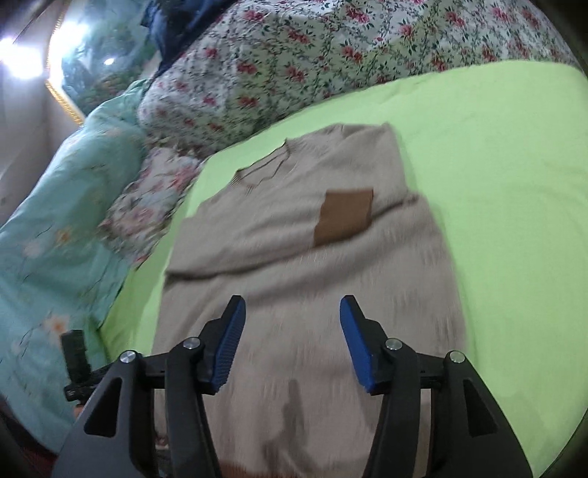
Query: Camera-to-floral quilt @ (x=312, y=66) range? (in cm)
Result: 38.7cm.
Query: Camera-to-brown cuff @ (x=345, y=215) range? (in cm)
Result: 25.4cm.
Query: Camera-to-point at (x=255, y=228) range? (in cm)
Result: 30.9cm.
